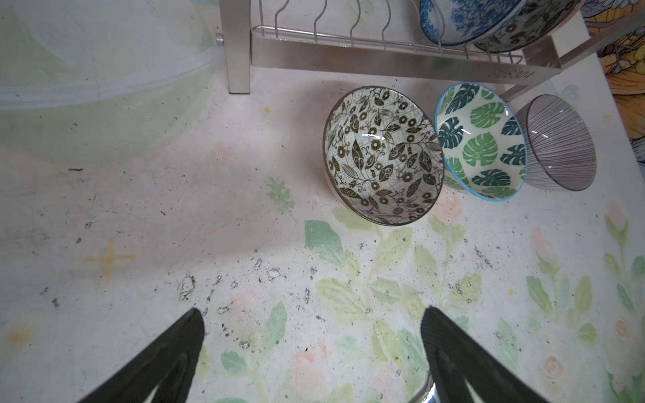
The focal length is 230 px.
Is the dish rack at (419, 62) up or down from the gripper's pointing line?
Up
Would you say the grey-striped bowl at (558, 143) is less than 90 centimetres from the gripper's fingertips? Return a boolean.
True
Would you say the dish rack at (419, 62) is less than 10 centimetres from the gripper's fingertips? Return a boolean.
False
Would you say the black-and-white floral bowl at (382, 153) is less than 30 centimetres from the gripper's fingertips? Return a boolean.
True
